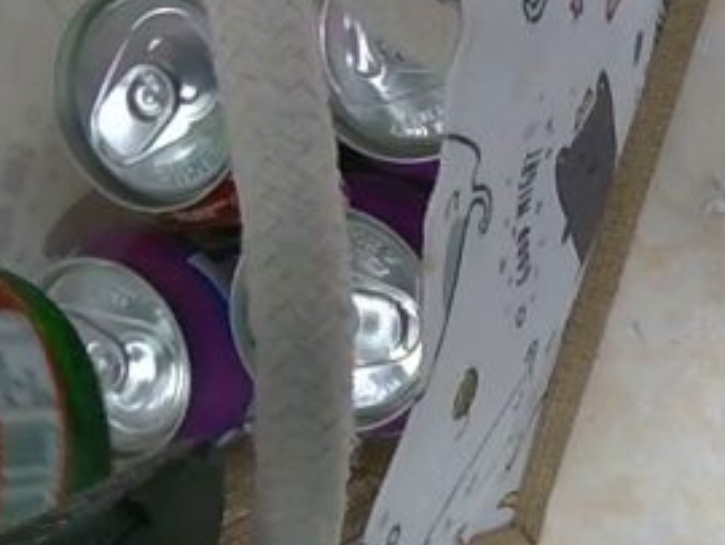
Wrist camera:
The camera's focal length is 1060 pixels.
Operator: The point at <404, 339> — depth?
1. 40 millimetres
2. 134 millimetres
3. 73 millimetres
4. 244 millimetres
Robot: 4
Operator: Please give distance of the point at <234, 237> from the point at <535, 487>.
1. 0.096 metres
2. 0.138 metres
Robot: 2
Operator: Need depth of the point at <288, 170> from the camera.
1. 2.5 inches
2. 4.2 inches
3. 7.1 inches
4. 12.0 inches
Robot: 2
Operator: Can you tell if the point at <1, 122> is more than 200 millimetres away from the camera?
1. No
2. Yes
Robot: 2
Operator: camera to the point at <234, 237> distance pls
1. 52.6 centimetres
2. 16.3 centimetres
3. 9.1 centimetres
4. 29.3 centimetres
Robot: 4
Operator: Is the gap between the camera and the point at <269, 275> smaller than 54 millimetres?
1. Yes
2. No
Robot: 2
